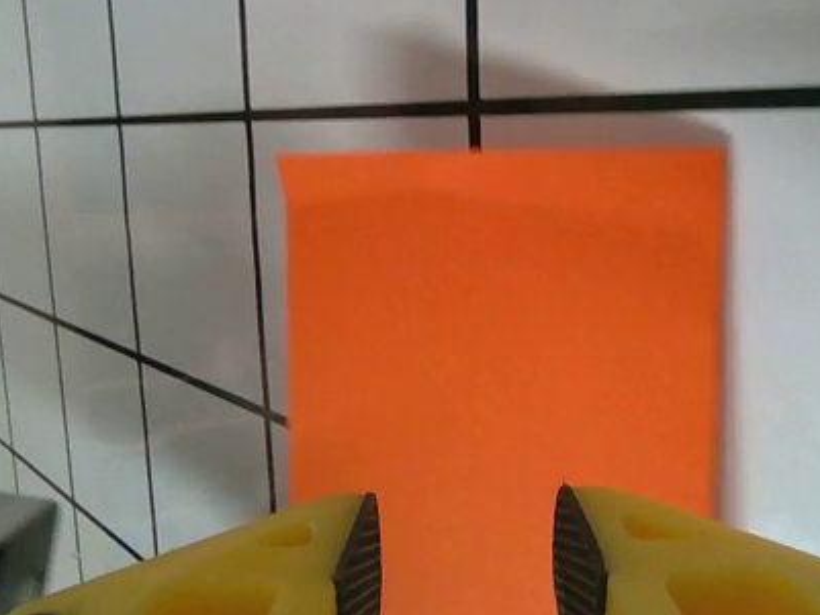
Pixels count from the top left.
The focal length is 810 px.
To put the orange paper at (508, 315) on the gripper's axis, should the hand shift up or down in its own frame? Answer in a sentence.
Shift down.
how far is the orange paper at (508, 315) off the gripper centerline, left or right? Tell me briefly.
Estimate: 1.0 cm right.
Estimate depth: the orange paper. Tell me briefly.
18.3 cm, roughly.
